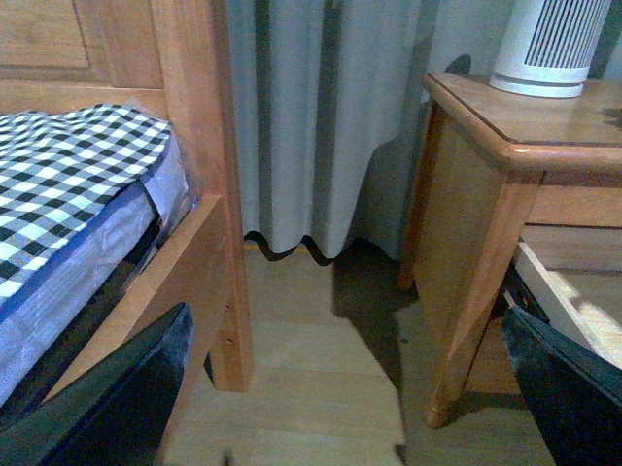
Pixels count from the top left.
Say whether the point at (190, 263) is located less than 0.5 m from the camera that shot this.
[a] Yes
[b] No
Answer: a
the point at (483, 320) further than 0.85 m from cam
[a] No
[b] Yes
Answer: a
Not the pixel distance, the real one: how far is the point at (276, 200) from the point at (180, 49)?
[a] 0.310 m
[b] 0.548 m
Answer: b
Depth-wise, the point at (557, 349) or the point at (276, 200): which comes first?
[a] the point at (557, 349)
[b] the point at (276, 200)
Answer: a
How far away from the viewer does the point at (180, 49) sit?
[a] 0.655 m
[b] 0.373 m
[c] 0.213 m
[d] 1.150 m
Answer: b
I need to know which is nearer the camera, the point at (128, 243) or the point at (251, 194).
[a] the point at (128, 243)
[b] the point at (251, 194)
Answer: a
